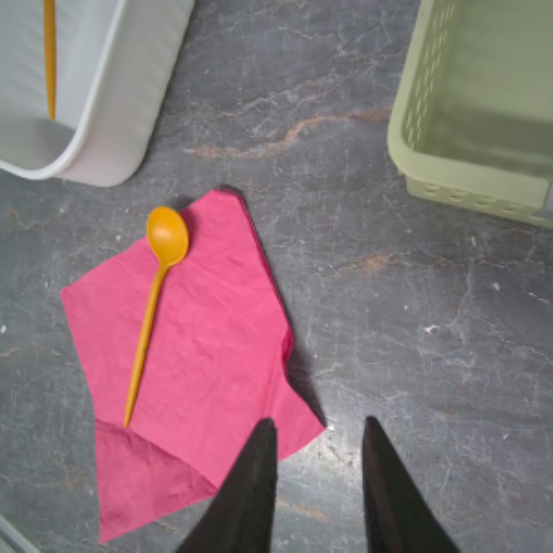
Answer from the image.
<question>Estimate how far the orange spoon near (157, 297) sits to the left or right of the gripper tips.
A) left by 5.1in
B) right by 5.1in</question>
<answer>A</answer>
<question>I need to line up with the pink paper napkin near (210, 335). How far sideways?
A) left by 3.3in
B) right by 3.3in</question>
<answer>A</answer>
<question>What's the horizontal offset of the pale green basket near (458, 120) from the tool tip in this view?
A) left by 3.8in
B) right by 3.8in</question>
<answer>B</answer>
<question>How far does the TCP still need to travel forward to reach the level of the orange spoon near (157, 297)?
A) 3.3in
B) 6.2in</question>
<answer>B</answer>
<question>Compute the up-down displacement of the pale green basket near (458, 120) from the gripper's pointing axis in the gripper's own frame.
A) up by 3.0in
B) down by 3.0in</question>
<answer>A</answer>
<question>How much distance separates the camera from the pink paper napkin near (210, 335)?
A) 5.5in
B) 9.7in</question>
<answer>B</answer>
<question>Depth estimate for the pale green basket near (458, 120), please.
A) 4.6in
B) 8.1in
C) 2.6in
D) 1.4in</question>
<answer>B</answer>
